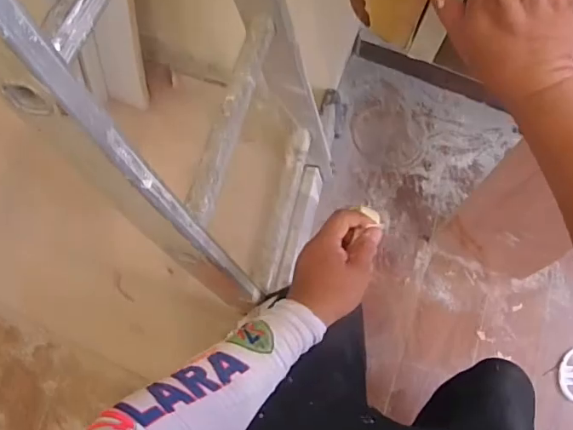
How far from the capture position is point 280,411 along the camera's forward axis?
52.2 cm

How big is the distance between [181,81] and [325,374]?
76.0cm

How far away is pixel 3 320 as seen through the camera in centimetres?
88.5

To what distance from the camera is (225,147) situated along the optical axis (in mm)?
580

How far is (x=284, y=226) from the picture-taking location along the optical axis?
2.690 feet

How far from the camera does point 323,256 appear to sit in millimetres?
532

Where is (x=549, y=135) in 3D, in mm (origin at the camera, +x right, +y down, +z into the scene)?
(181, -53, 326)

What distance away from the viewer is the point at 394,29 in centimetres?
45.6

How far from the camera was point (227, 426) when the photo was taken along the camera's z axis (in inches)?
17.63

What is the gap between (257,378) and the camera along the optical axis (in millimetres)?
473

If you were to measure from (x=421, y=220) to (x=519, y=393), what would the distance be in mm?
471

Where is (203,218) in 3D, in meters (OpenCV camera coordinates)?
(-0.087, 0.004, 0.542)

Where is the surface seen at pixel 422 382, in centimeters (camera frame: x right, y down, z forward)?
(24.4, 31.0, 89.9)

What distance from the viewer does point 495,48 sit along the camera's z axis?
0.324 metres

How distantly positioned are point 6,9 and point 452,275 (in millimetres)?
927
